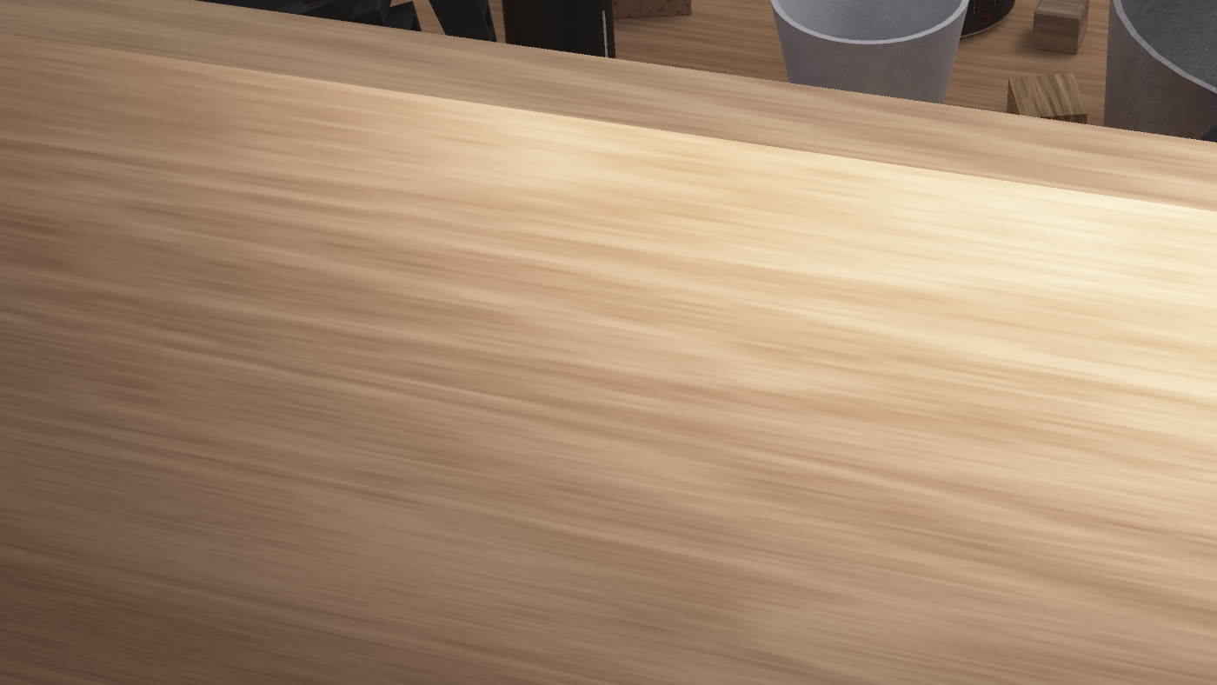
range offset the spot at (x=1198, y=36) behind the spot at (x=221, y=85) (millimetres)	681
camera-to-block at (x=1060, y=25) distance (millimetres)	1214
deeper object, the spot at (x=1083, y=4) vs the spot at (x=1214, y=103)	spot at (x=1083, y=4)
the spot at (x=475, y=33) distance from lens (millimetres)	841
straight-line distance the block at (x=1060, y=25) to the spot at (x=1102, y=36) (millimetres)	32
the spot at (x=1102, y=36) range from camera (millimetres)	1235
